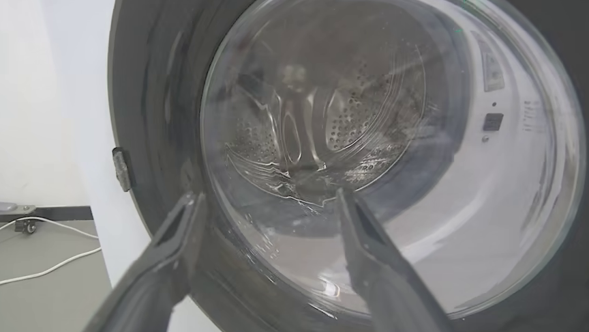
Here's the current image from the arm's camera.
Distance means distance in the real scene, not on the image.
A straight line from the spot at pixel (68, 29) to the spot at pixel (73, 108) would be 8.1 centimeters long.
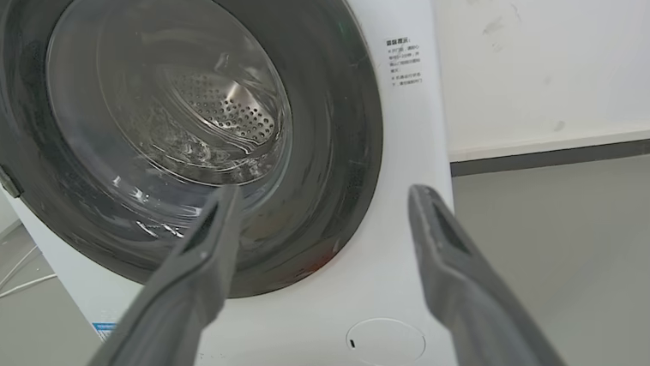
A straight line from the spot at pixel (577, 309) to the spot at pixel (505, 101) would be 50.5 centimeters long.
